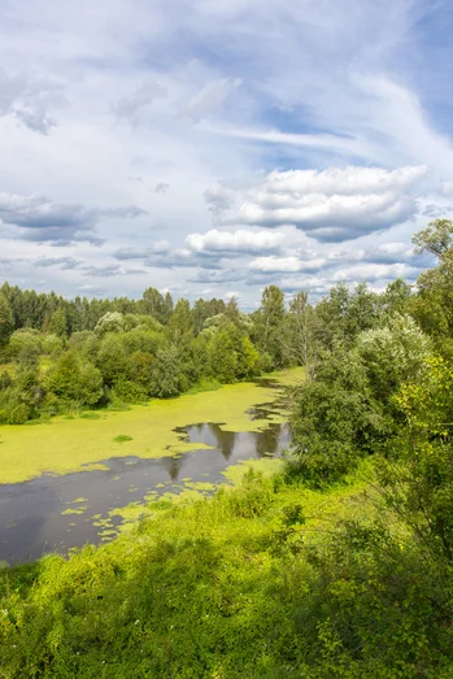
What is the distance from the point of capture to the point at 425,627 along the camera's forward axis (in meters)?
3.44

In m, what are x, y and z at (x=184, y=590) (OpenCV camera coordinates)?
(-0.75, 4.53, 8.43)

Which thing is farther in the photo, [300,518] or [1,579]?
[300,518]

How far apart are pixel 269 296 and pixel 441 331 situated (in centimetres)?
4099

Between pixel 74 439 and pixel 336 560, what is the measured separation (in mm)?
18985

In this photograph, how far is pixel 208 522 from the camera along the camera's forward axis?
12127mm

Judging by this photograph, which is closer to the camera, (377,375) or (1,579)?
(1,579)

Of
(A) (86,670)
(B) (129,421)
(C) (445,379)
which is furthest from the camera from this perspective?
(B) (129,421)

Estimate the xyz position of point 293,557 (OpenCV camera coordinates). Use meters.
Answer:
(1.39, 4.50, 9.65)

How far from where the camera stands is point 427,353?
15.4 m

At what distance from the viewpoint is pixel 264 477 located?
1722 cm

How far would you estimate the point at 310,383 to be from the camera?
1531cm

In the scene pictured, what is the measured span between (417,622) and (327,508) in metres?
9.09

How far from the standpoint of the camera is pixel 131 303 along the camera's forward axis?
250ft

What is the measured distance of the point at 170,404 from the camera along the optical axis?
109ft

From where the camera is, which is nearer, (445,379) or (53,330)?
(445,379)

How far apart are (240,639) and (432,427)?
5.19m

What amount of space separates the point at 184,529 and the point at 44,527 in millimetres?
4239

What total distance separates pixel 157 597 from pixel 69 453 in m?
12.7

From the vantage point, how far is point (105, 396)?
30079 mm

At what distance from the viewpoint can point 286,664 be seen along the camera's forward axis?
20.4ft

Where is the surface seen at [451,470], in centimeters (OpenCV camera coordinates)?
(179, 105, 377)

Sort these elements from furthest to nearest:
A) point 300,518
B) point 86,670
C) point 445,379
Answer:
point 300,518, point 86,670, point 445,379
